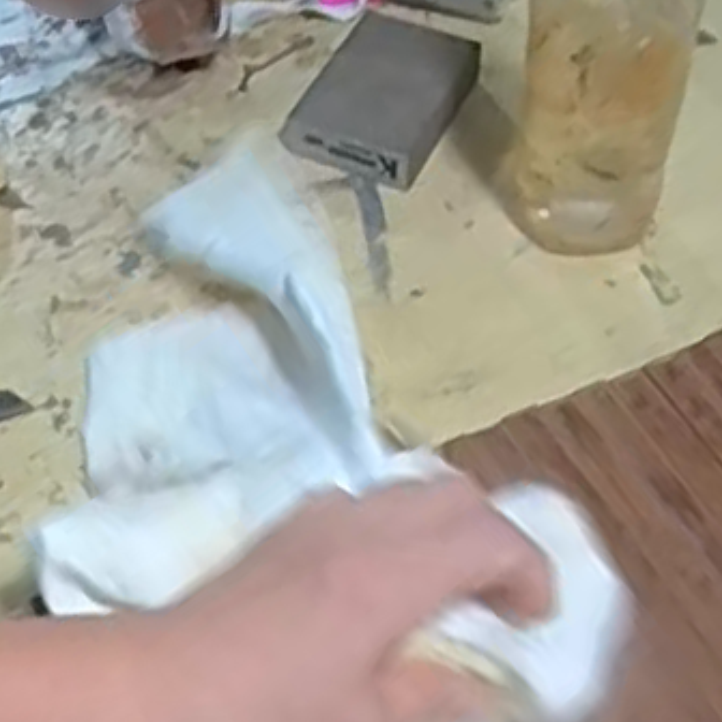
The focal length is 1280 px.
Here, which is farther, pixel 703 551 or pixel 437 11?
pixel 437 11

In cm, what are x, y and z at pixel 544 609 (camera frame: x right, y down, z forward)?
(5.9, 7.9, 41.0)

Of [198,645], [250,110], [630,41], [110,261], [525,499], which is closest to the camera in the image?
[198,645]

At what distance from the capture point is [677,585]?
453 millimetres

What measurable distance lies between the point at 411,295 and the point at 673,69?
0.526 ft

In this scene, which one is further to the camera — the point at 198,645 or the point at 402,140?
the point at 402,140

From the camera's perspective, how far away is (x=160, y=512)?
0.446m

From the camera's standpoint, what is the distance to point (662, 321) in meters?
0.610

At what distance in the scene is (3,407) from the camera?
574 mm

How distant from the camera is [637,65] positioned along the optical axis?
1.771 ft

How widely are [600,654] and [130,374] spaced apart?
260 mm

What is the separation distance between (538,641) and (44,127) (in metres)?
0.414

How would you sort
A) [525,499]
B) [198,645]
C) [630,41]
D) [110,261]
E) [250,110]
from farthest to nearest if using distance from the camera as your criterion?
[250,110]
[110,261]
[630,41]
[525,499]
[198,645]

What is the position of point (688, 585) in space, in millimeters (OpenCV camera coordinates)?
(115, 79, 452)

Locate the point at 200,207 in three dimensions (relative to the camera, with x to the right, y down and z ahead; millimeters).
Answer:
(-80, -77, 641)

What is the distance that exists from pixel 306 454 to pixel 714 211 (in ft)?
0.921

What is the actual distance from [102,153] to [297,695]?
398 mm

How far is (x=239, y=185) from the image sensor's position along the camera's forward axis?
65.1 centimetres

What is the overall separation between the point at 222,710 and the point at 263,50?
0.466 metres

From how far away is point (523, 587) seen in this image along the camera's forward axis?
0.403 metres

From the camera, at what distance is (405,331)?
60.5 cm

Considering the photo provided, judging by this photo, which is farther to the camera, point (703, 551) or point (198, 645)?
point (703, 551)

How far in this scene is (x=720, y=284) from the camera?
0.624 metres
